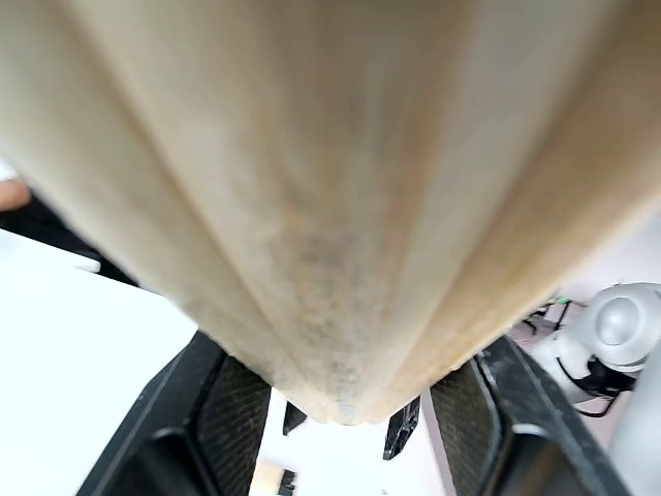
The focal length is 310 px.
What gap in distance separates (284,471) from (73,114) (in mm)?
401

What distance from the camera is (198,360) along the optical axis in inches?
2.43

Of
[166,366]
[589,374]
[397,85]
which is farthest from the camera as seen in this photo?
[589,374]

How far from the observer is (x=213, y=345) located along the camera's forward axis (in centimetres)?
6.4

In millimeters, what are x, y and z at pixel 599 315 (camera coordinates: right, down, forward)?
(212, 39, 255)

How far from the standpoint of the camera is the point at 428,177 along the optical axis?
3.7cm

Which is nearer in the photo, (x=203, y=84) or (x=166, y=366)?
(x=203, y=84)

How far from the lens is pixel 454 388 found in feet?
0.220

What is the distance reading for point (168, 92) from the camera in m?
0.034

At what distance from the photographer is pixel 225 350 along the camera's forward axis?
6.4cm

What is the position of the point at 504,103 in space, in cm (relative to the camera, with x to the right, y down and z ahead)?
(1.7, -1.7, 3.3)

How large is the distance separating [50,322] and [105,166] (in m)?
0.608

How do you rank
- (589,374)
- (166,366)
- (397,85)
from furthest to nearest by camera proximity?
1. (589,374)
2. (166,366)
3. (397,85)

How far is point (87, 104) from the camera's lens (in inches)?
1.38

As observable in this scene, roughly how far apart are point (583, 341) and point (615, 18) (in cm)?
30.2

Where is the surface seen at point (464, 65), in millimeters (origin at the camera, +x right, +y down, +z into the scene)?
(12, -20, 31)

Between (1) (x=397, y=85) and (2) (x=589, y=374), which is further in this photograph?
(2) (x=589, y=374)

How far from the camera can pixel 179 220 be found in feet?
0.141

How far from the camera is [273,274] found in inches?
1.89

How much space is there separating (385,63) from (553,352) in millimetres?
331

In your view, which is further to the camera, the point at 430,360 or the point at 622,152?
the point at 430,360
